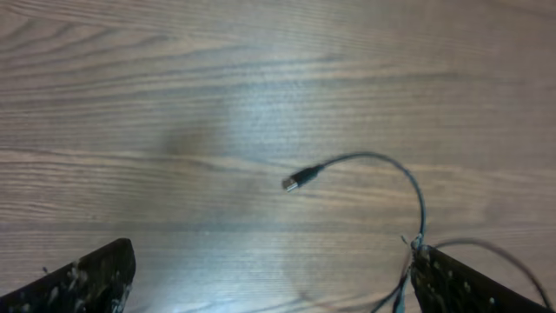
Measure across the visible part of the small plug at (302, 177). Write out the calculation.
Physical size ≈ 5.3 cm
Endpoints: (283, 188), (323, 166)
Size in the image = √((323 - 283)² + (188 - 166)²) = 46 px
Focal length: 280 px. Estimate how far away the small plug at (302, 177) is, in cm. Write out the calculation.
Distance = focal length × physical size / size in the image = 280 × 5.3 / 46 = 32.3 cm
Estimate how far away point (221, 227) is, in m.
0.309
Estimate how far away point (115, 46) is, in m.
0.274
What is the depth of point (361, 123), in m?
0.329
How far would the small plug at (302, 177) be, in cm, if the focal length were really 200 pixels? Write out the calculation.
Distance = focal length × physical size / size in the image = 200 × 5.3 / 46 = 23.0 cm
